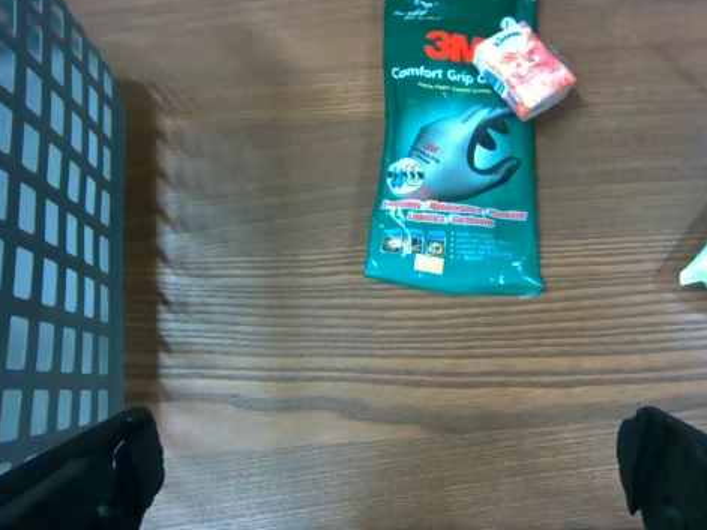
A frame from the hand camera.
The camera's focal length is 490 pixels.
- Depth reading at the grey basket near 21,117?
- Roughly 0.264m.
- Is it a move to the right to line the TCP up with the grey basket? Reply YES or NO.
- NO.
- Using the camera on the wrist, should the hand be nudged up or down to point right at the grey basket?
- Up.
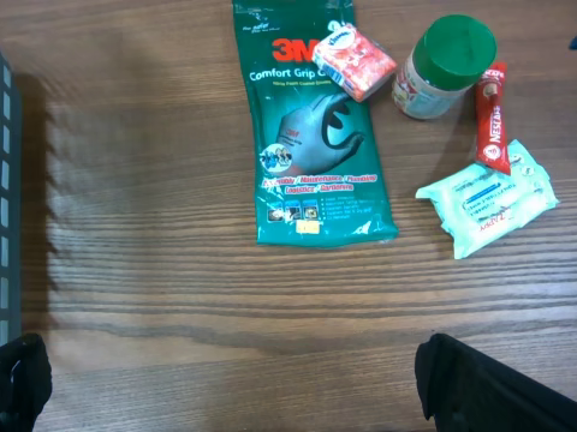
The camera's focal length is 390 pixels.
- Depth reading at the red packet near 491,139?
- Roughly 0.378m.
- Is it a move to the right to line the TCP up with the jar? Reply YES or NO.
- YES.
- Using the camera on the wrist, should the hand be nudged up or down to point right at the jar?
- Up.
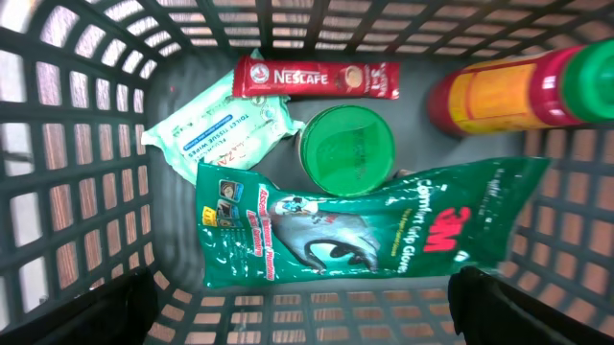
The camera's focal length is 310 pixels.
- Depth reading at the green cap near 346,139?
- Roughly 0.216m.
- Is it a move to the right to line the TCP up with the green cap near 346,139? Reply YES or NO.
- YES.
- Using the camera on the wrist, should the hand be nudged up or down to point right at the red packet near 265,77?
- Up.
